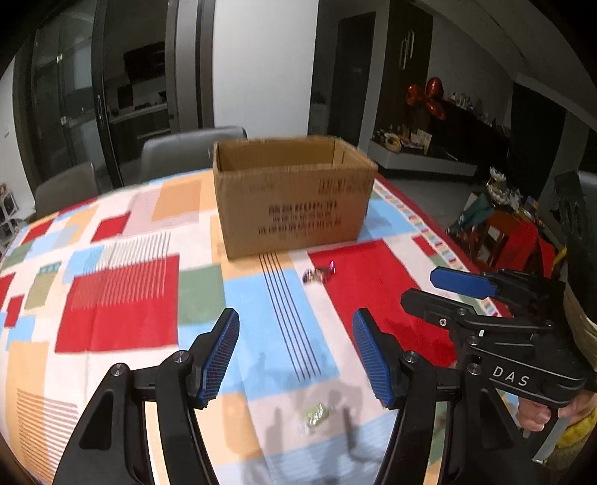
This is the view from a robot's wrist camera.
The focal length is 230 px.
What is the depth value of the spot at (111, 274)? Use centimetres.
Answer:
About 31.2 centimetres from the camera.
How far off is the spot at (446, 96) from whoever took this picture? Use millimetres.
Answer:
I'd say 1936 millimetres.
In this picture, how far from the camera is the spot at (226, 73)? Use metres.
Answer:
Around 0.941 metres.
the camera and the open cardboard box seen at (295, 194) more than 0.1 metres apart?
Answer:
yes
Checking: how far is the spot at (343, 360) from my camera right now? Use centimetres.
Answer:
I'd say 25.2 centimetres.
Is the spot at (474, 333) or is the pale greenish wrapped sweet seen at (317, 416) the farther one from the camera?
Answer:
The pale greenish wrapped sweet seen at (317, 416) is further away.
